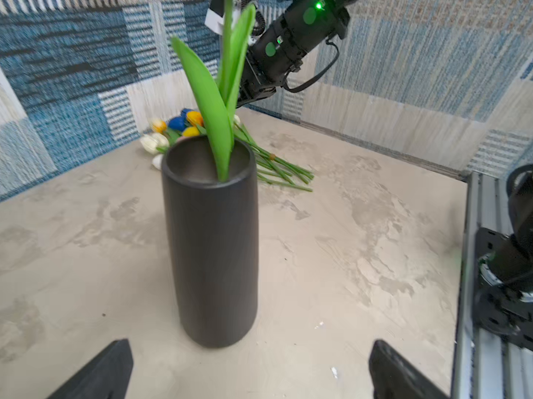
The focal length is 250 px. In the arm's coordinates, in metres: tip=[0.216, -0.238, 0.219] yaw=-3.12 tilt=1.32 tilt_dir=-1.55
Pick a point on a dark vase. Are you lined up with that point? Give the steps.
Dark vase: at (214, 248)
Spot straight below the gripper: below the picture
Gap right in the picture ≈ -0.023 m
Gap up in the picture ≈ 0.088 m
Picture right, in the arm's axes = (cos(yaw), sin(yaw)) = (cos(-3.12), sin(-3.12)) = (-1.000, -0.022)
Picture up, in the arm's axes = (-sin(yaw), cos(yaw)) = (0.022, -1.000)
Move = gap right · picture right + gap up · picture up = -0.023 · (-1.000, -0.022) + 0.088 · (0.022, -1.000) = (0.025, -0.087) m
Goal = tip + move = (0.216, -0.238) + (0.025, -0.087) = (0.241, -0.325) m
Distance to move = √(0.025² + (-0.087)²) = 0.091 m
Lined up (within 0.02 m)? 0.091 ≥ 0.02, so no
